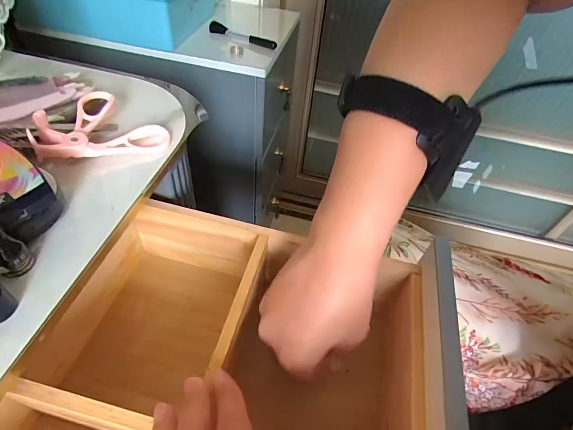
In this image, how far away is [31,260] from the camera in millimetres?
205

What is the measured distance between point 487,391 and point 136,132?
42.9 centimetres

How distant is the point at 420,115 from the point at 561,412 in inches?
11.76

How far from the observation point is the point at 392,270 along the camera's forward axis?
283 mm

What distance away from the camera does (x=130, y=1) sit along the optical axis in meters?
0.484

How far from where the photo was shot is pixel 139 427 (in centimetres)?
19.3

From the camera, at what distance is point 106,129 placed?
0.984 ft

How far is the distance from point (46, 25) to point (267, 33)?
405 mm

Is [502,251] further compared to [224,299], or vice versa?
[502,251]

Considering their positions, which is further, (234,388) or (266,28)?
(266,28)

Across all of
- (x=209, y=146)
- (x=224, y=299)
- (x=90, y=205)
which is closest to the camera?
(x=90, y=205)

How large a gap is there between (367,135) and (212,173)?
1.873 ft

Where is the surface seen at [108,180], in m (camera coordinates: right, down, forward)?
(-0.135, -0.026, 0.262)

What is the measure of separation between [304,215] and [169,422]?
0.992 metres

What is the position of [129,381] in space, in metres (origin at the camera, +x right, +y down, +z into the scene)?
(-0.129, 0.136, 0.283)

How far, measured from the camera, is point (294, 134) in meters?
1.018

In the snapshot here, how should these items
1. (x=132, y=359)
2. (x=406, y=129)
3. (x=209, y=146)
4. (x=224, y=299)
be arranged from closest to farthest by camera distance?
(x=406, y=129) → (x=132, y=359) → (x=224, y=299) → (x=209, y=146)

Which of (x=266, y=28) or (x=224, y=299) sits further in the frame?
(x=266, y=28)

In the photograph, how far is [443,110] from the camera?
0.196 metres

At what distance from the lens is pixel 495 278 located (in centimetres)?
38.9

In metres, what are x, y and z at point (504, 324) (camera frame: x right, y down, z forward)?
(0.230, 0.116, 0.365)

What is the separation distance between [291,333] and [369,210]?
9.2 centimetres

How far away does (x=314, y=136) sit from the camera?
1034mm
